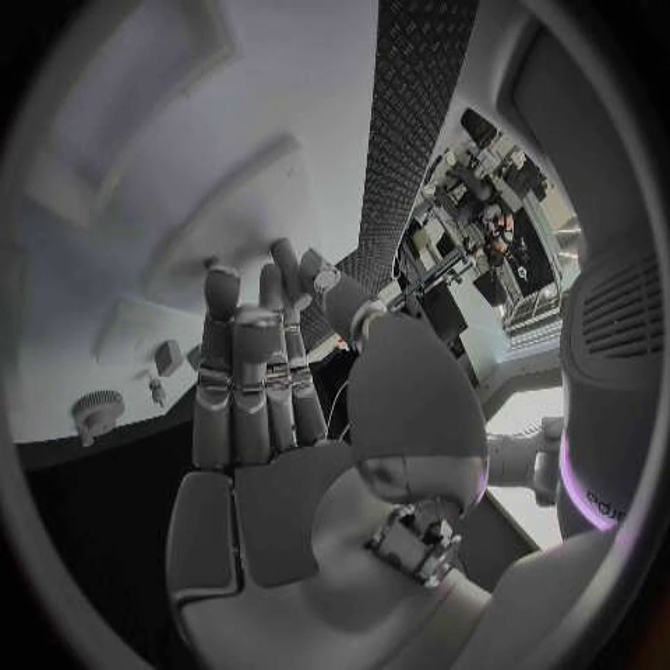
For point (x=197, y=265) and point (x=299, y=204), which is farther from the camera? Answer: Point (x=299, y=204) lies farther out.
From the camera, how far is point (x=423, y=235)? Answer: 111.6cm from the camera.
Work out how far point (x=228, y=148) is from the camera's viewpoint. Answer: About 6.0cm.
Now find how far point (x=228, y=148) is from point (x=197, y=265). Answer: Straight line: 6.2cm.
